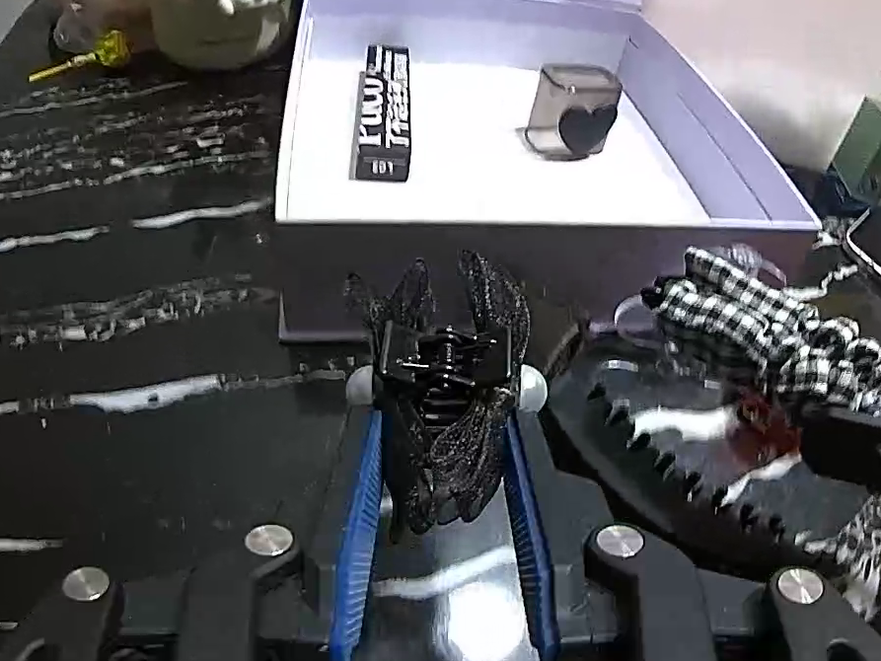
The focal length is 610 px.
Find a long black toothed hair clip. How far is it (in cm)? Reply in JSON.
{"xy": [638, 461], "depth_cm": 18.5}
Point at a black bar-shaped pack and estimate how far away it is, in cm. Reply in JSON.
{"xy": [387, 110], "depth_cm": 30.1}
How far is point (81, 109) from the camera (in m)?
0.321
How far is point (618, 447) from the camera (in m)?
0.189
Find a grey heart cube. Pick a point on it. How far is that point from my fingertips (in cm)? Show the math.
Where the fingertips would meet: at (436, 426), depth ≈ 13.1 cm
Grey heart cube: at (574, 115), depth ≈ 30.4 cm
Forward = object depth − fingertip depth = 30.4 − 13.1 = 17.3 cm
Right of the fingertips ≈ 7.2 cm
Down from the fingertips ≈ -11.5 cm
Total distance = √(forward² + right² + down²) = √(17.3² + 7.2² + (-11.5)²) = 22.0 cm
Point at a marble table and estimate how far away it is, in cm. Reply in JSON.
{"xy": [66, 352], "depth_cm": 20.4}
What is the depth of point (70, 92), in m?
0.334
